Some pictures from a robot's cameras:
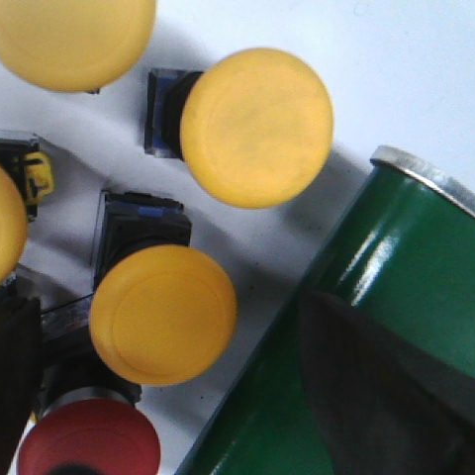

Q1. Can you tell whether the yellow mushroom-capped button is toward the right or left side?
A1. left

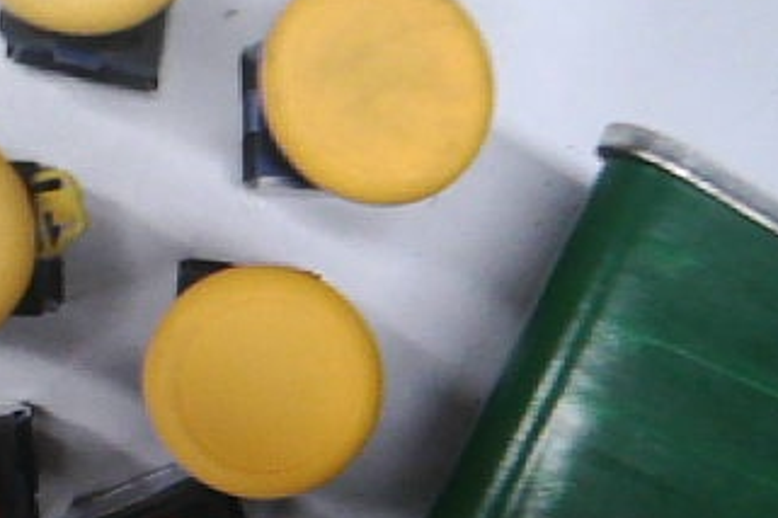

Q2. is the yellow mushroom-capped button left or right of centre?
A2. left

